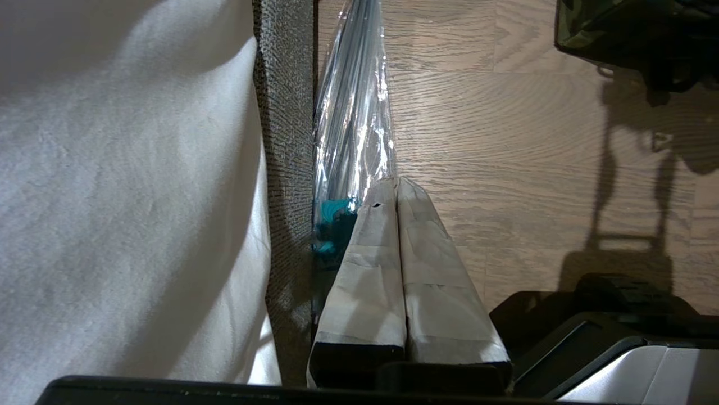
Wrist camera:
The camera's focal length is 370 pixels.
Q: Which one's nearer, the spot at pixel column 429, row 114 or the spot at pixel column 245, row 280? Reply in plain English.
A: The spot at pixel column 245, row 280 is closest.
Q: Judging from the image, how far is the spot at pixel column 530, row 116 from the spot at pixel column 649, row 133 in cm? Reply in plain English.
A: That's roughly 18.1 centimeters.
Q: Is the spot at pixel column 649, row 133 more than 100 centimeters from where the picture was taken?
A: No
